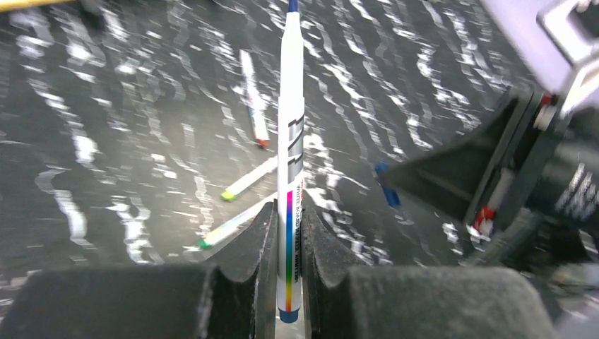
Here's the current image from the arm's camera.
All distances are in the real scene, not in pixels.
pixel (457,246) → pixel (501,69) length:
354 mm.
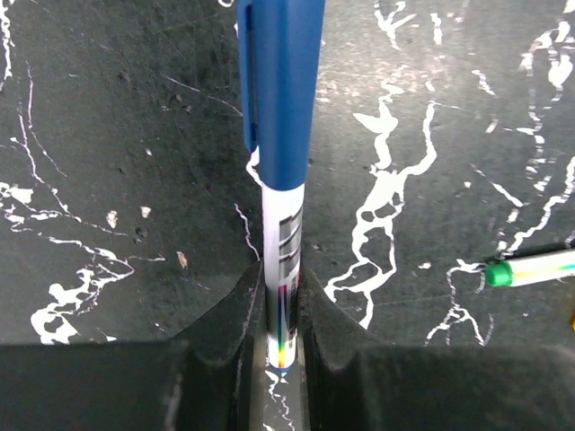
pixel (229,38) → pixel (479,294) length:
151 mm.
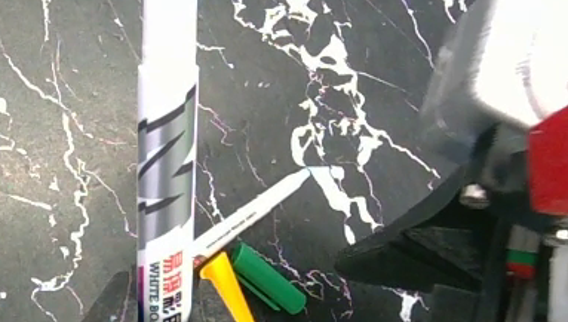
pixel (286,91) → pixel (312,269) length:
90 mm.
